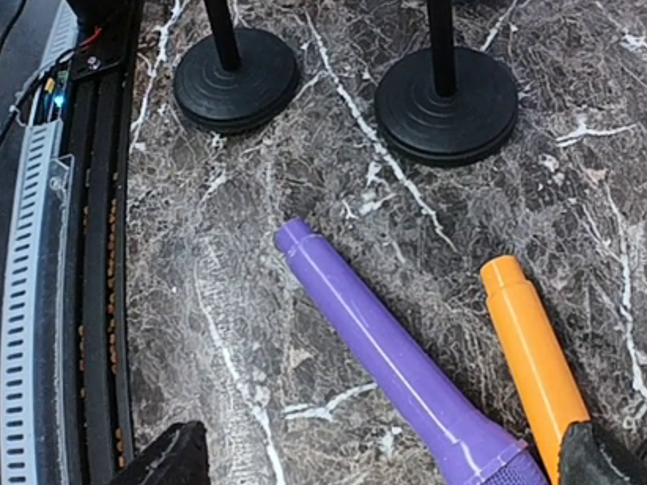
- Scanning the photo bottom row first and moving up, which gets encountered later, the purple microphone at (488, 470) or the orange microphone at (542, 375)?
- the orange microphone
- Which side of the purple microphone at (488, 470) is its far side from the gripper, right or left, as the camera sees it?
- right
